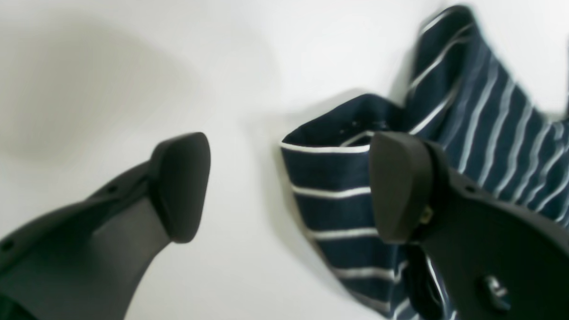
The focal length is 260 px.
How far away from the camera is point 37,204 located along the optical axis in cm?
12.4

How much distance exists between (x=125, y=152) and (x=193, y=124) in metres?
0.04

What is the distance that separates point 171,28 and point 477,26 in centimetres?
20.9

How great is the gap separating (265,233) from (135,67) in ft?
0.38

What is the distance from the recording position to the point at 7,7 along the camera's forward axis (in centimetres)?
11.4

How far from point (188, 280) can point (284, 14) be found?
0.548ft

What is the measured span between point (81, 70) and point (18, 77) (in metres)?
0.02

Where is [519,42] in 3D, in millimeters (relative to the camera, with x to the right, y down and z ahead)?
(203, -101, 212)

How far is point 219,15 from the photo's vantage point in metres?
0.14

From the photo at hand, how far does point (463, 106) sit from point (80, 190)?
249mm

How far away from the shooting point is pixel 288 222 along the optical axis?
6.45 inches

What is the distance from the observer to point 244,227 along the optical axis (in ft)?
0.52

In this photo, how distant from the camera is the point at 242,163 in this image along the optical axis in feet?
0.50

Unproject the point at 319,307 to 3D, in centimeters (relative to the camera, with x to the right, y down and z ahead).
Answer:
(2.5, 10.5, 17.9)

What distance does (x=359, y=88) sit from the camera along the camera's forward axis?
0.17 meters

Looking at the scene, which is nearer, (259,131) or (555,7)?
(259,131)

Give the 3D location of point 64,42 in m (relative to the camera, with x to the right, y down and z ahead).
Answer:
(-0.100, -0.054, 0.122)

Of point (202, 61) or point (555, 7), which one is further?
point (555, 7)

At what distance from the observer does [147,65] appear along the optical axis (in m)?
0.13

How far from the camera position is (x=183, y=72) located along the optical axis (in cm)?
13.9
